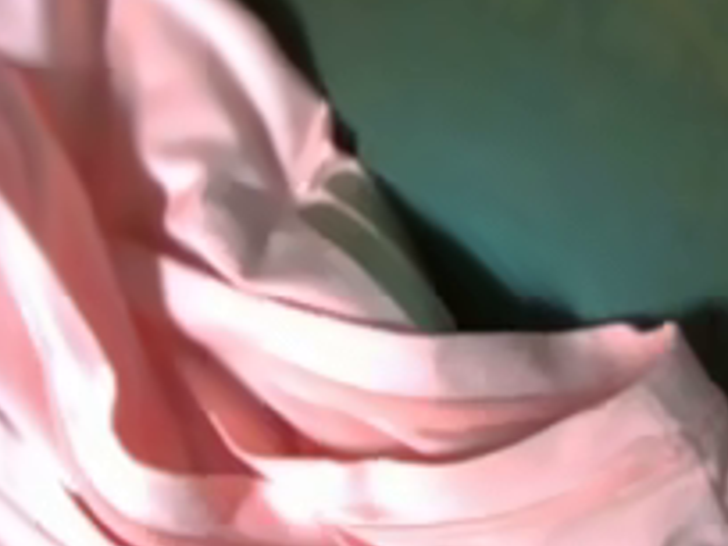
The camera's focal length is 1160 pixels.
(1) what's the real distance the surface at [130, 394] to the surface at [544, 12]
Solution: Around 13.4 centimetres, point to point.
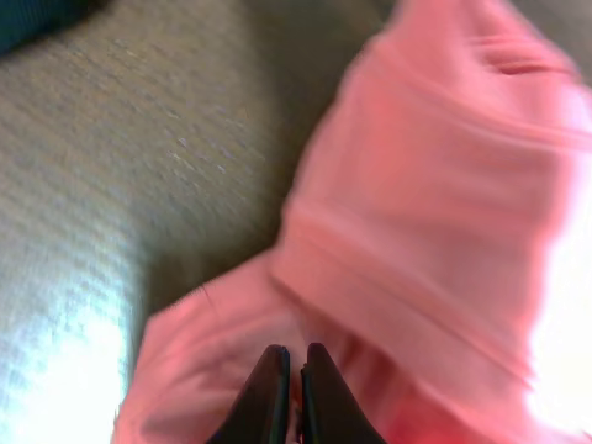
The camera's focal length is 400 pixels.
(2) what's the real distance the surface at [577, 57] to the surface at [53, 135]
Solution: Around 15.5 centimetres, point to point.
